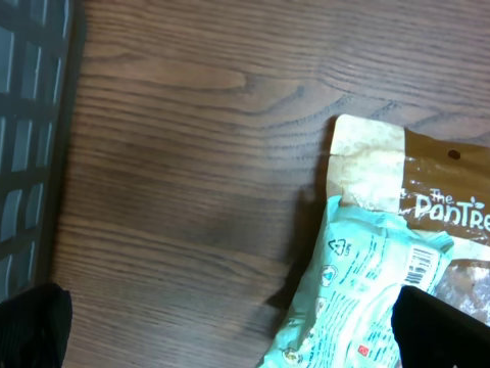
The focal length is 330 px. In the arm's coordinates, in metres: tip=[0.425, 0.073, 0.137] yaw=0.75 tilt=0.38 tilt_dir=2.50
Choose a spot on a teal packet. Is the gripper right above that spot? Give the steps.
Teal packet: pixel (374, 257)
Spot straight below the gripper: (237, 215)
Gap right in the image ≈ 0.077 m
Gap up in the image ≈ -0.011 m
Image right, in the arm's axes = (cos(yaw), sin(yaw)) = (cos(0.75), sin(0.75)) = (0.732, 0.682)
Image up, in the arm's axes = (-sin(yaw), cos(yaw)) = (-0.682, 0.732)
Move = gap right * image right + gap up * image up = 0.077 * (0.732, 0.682) + (-0.011) * (-0.682, 0.732) = (0.064, 0.044) m
Goal = tip + move = (0.425, 0.073) + (0.064, 0.044) = (0.489, 0.117) m
Distance to move = sqrt(0.064^2 + 0.044^2) = 0.078 m
Lined up (within 0.02 m)? 0.078 >= 0.02, so no
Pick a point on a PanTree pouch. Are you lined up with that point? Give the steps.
PanTree pouch: pixel (467, 190)
Spot straight below the gripper: (237, 215)
Gap right in the image ≈ 0.138 m
Gap up in the image ≈ 0.023 m
Image right, in the arm's axes = (cos(yaw), sin(yaw)) = (cos(0.75), sin(0.75)) = (0.732, 0.682)
Image up, in the arm's axes = (-sin(yaw), cos(yaw)) = (-0.682, 0.732)
Move = gap right * image right + gap up * image up = 0.138 * (0.732, 0.682) + 0.023 * (-0.682, 0.732) = (0.085, 0.111) m
Goal = tip + move = (0.425, 0.073) + (0.085, 0.111) = (0.510, 0.184) m
Distance to move = sqrt(0.085^2 + 0.111^2) = 0.140 m
Lined up (within 0.02 m)? 0.140 >= 0.02, so no
